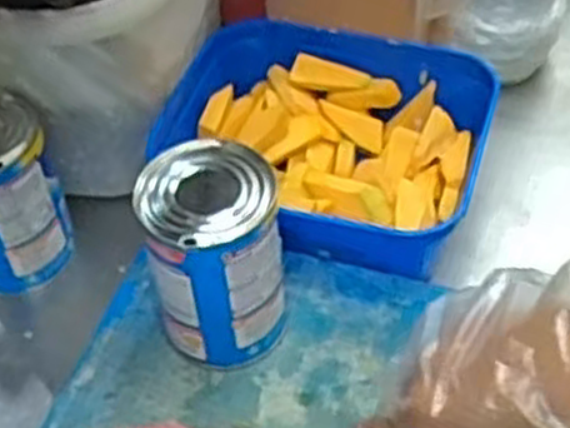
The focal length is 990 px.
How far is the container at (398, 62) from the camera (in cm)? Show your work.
Opposite edges: (164, 104), (477, 178)
Real size ≈ 21.0 cm
Size in the image = √((477 - 164)² + (178 - 104)²) = 322 px
Distance = focal length · real size / size in the image = 990 · 21.0 / 322 = 64.6 cm
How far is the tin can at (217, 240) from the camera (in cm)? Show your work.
Opposite edges: (191, 140), (250, 362)
Real size ≈ 12.6 cm
Size in the image = √((250 - 191)² + (362 - 140)²) = 230 px
Distance = focal length · real size / size in the image = 990 · 12.6 / 230 = 54.2 cm
